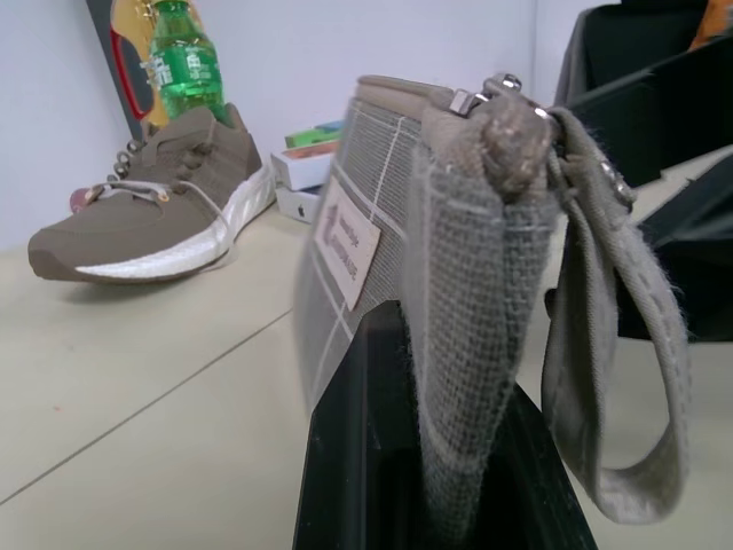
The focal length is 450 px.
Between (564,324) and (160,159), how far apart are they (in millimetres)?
376

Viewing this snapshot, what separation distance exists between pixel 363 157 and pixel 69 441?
0.186 meters

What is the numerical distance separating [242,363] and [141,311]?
0.378 feet

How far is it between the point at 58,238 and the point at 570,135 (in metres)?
0.338

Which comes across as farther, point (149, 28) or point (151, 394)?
point (149, 28)

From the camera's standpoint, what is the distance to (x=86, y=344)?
0.279m

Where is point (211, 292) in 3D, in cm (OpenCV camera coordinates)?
(-11.0, 1.1, 32.2)

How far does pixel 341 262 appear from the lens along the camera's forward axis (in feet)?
0.444

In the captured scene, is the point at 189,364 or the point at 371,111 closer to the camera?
the point at 371,111

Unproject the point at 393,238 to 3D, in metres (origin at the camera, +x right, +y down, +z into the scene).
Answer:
(0.007, -0.009, 0.110)

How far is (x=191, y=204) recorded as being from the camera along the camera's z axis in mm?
358

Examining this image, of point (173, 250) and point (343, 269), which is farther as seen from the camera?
point (173, 250)

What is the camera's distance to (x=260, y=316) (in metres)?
0.282

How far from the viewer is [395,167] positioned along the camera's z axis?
11.4 centimetres

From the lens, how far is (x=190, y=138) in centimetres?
37.8

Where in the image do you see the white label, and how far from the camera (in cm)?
[346, 241], 13.5 cm

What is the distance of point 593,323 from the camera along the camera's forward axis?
7.0 centimetres

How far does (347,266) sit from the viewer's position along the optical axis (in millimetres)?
131
